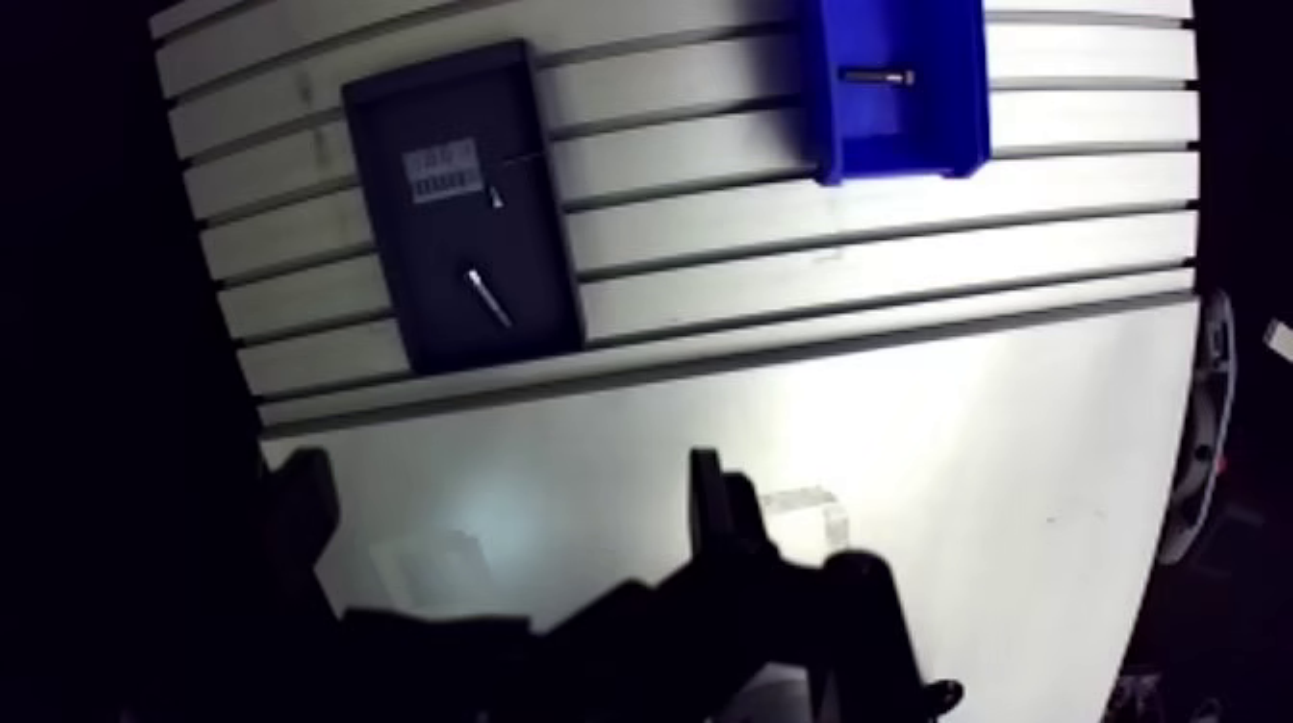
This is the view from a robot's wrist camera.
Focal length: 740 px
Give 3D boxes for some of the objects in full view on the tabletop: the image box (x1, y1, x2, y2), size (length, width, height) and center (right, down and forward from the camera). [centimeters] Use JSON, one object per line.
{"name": "black plastic tray", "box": [342, 40, 585, 373], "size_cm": [21.2, 12.8, 2.9], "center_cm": [-12.2, -9.5, 47.3]}

